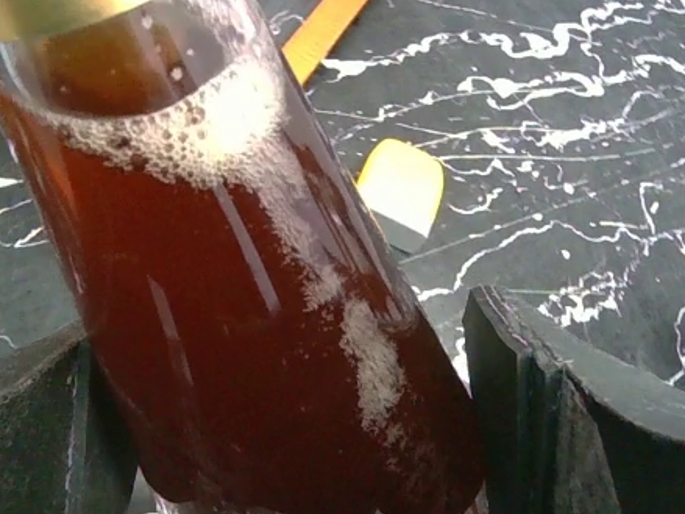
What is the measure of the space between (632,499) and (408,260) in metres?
0.29

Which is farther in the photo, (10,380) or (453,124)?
(453,124)

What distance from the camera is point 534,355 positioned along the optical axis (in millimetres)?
98

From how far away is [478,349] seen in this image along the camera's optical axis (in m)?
0.13

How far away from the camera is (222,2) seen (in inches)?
3.32

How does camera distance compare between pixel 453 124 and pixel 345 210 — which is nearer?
pixel 345 210

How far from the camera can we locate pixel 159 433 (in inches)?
4.04

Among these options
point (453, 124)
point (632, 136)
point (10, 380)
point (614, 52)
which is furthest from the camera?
point (614, 52)

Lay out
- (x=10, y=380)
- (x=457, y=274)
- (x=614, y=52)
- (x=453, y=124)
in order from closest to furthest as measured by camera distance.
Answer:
(x=10, y=380) < (x=457, y=274) < (x=453, y=124) < (x=614, y=52)

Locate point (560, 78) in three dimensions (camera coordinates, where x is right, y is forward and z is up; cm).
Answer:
(15.1, 45.9, 12.3)

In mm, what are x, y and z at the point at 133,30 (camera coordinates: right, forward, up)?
(-25, 79, 27)

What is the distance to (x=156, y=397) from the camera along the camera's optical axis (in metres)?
0.10

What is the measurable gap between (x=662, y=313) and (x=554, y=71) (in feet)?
0.59

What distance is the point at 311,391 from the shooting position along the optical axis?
0.321 ft

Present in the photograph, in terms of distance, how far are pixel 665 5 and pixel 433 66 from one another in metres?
0.26

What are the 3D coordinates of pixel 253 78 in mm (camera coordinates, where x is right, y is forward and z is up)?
(-12, 89, 24)

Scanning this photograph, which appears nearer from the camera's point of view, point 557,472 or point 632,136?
point 557,472

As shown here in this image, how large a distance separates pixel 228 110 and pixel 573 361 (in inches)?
2.31

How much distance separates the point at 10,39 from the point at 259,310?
46 millimetres

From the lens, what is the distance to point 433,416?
0.11 meters

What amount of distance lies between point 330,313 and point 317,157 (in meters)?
0.02

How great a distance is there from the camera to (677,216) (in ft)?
1.42

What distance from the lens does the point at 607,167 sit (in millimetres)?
433
